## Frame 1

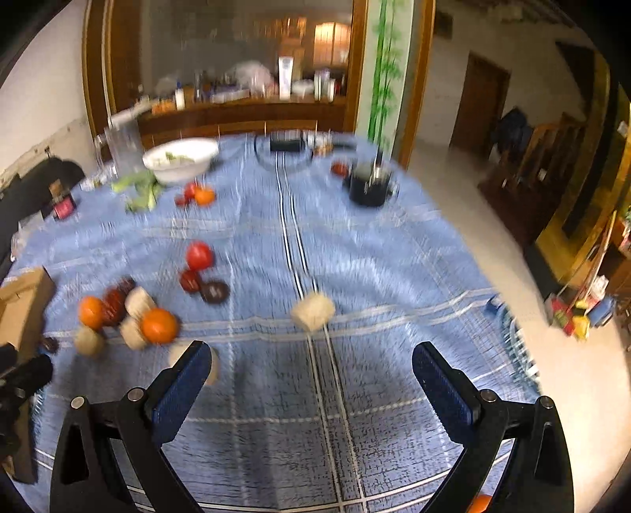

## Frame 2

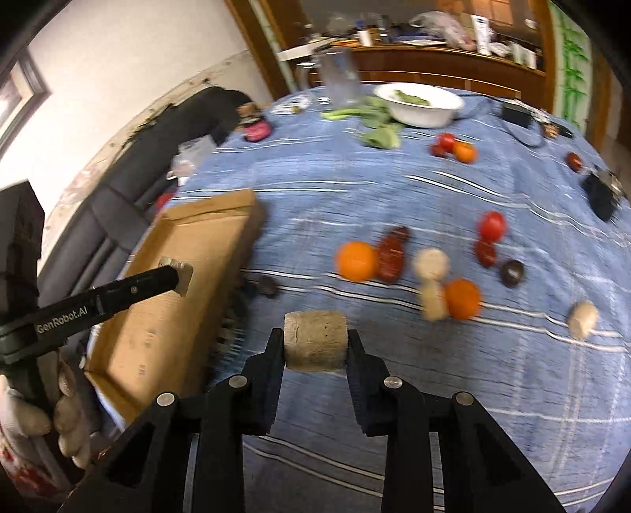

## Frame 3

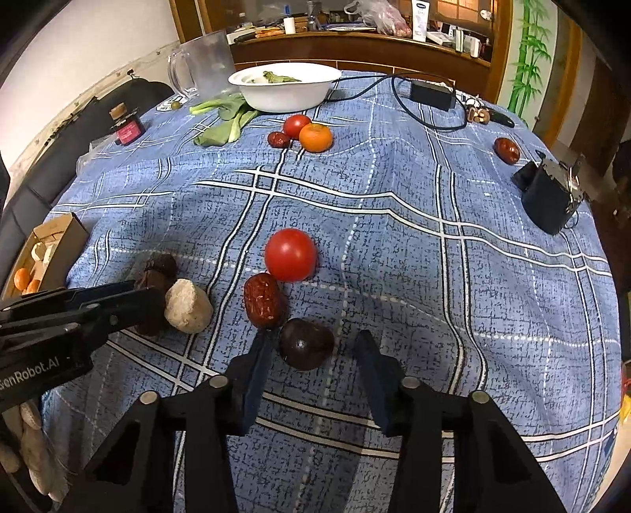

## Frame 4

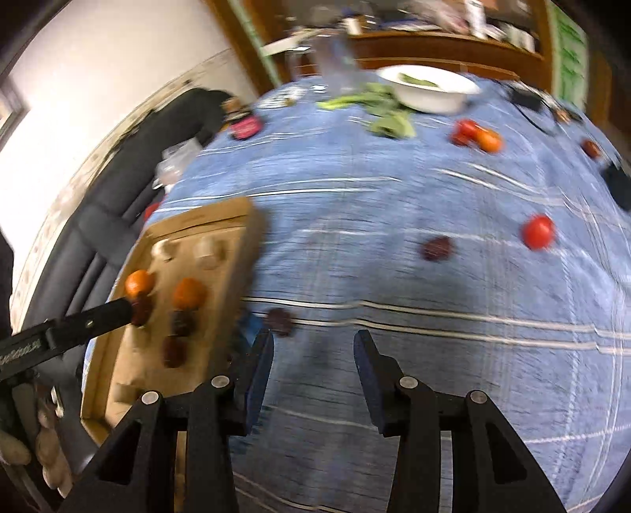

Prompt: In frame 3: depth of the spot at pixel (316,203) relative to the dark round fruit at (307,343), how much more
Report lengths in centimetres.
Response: 6.9 cm

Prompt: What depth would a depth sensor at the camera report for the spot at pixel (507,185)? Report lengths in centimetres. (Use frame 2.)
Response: 21.1 cm

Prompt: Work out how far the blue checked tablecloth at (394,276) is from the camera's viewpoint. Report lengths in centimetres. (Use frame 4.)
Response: 18.0 cm

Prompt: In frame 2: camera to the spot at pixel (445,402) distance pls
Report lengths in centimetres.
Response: 6.5 cm

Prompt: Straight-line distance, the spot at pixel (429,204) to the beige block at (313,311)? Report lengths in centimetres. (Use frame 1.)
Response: 27.2 cm

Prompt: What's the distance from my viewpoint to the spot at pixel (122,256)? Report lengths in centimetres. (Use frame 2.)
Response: 89.3 cm

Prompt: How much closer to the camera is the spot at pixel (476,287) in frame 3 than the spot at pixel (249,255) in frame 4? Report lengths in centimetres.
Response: 8.7 cm

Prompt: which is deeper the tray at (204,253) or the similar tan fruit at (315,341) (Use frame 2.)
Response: the tray

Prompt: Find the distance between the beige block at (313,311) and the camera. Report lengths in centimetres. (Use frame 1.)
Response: 19.6 cm

